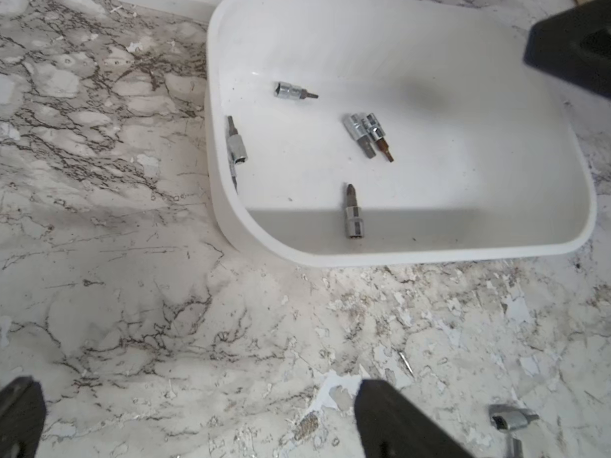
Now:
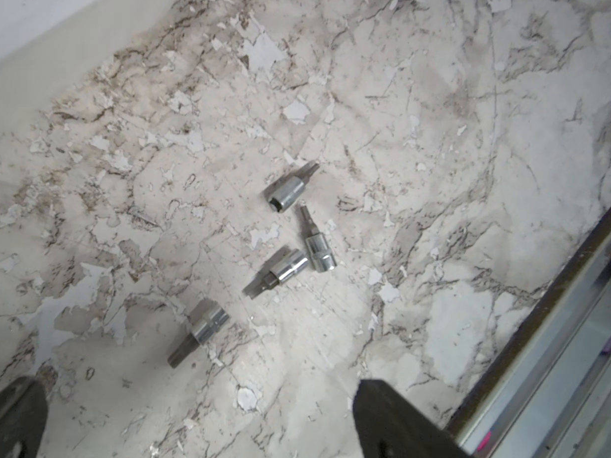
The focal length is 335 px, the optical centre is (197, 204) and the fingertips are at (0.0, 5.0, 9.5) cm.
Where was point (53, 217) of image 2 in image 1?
[356, 323]
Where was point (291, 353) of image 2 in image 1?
out of view
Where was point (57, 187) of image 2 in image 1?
[365, 307]
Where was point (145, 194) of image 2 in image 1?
[413, 349]
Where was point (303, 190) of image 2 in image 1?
[523, 428]
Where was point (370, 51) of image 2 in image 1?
[597, 360]
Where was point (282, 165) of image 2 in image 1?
[507, 396]
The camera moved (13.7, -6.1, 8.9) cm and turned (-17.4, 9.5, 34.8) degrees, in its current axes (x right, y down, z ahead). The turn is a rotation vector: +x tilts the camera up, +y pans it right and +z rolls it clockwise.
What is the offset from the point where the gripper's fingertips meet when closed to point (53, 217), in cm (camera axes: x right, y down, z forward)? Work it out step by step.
In image 1: (356, 323)
Lens distortion: small
With the camera's turn undone = (356, 323) rotated by (17.4, -9.5, -34.8) degrees = (299, 133)
Parallax in x = 299 - 53 = 246 px
Pixels from centre = 299 - 197 = 102 px
Depth = (focal length × move right - pixels from centre × move ahead) / parallax = (335 × 13.7 - 102 × 8.9) / 246 = (4589.5 - 907.8) / 246 = 3681.7 / 246 = 15.0 cm
Right of the camera = (x - centre x) × depth / focal length = (53 - 197) × 15.0 / 335 = -6.4 cm
Down from the camera = (y - centre y) × depth / focal length = (217 - 204) × 15.0 / 335 = 0.6 cm
From the fingertips = (right, down, depth) - fingertips = (-6.4, 0.6, 15.0) - (0.0, 5.0, 9.5) = (-6.4, -4.4, 5.5) cm
Is that point where the fingertips would close? no
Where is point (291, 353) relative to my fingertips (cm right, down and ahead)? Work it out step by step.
In image 1: out of view, so can't triangulate
Depth by eye ≈ 16.9 cm
Right of the camera ≈ 4.7 cm
Down from the camera ≈ 7.0 cm
From the fingertips = (right, down, depth) - fingertips = (4.7, 7.0, 16.9) - (0.0, 5.0, 9.5) = (4.7, 2.0, 7.4) cm
Is that point where the fingertips would close? no
